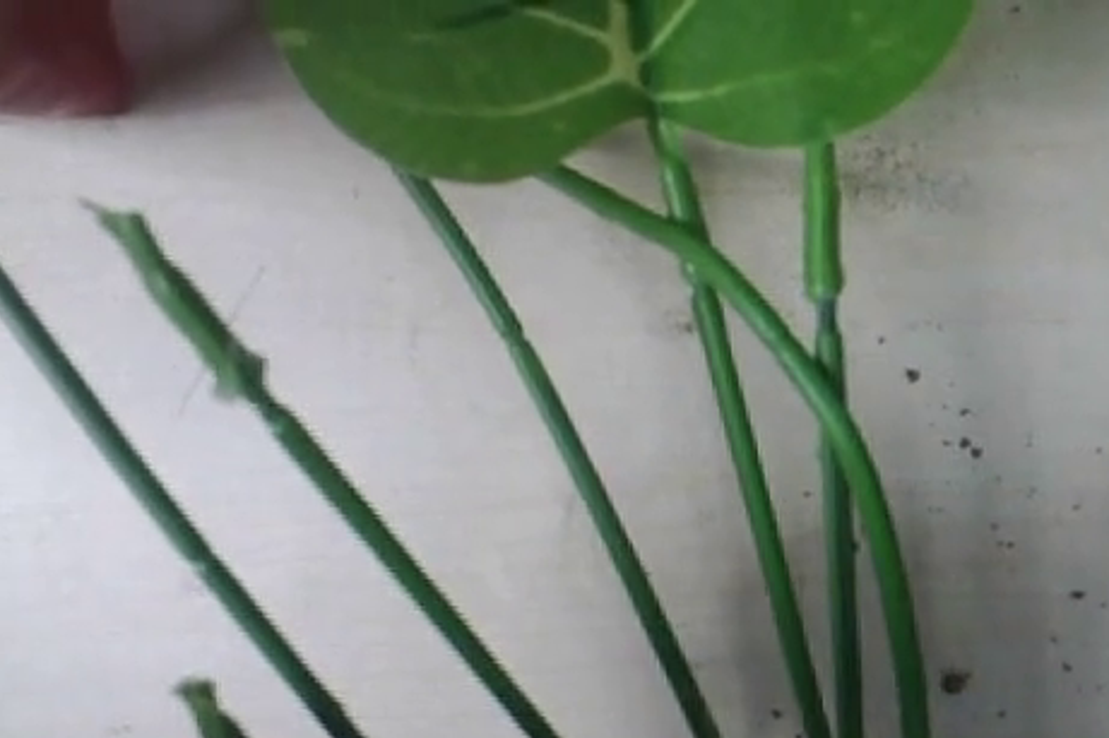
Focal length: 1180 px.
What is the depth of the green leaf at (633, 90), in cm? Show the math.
True span ~ 5.7 cm
Endpoints: (306, 90), (912, 90)
Span in pixels = 912 - 306 = 606 px
Distance = focal length * true span / span in pixels = 1180 * 5.7 / 606 = 11.1 cm
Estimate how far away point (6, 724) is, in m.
0.190
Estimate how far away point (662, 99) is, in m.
0.119
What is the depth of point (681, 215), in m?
0.129
